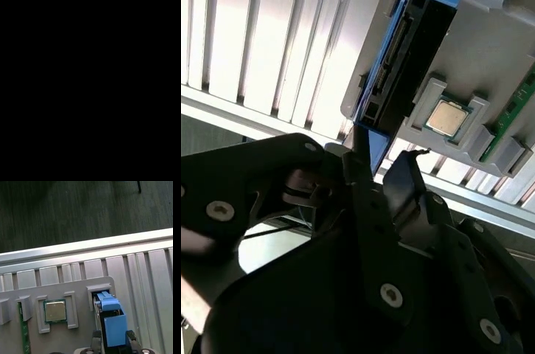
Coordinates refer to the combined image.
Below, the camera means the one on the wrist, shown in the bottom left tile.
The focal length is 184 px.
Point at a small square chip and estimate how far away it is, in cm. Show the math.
Position in the image: (54, 311)
Endpoints: (54, 300), (56, 322)
Apparent size = sqrt((56 - 54)^2 + (322 - 300)^2) = 22 px
True size: about 3.5 cm
Distance = focal length * true size / apparent size = 184 * 3.5 / 22 = 29.3 cm
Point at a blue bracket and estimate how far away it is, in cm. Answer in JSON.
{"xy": [114, 329], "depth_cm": 16.5}
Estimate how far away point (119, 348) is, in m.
0.166
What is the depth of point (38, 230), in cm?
112.2
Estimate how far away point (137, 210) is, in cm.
118.4
